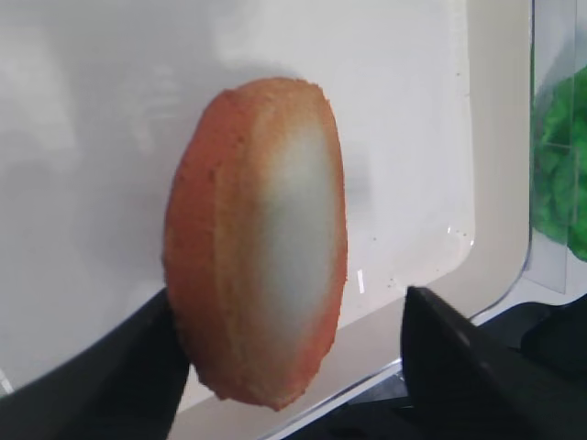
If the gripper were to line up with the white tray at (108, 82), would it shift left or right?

left

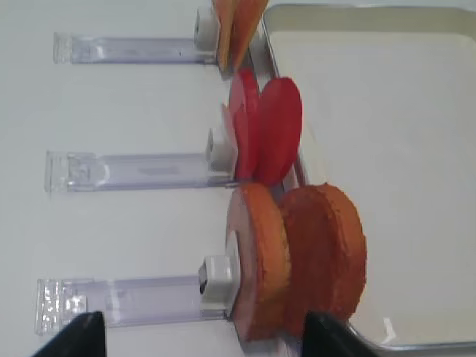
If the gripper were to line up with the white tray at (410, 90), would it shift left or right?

right

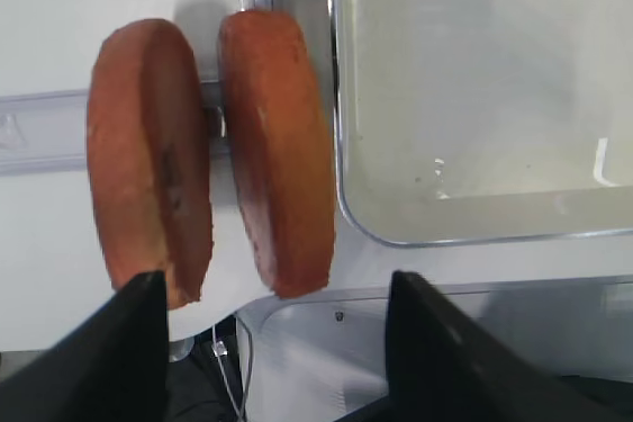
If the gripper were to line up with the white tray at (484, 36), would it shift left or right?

right

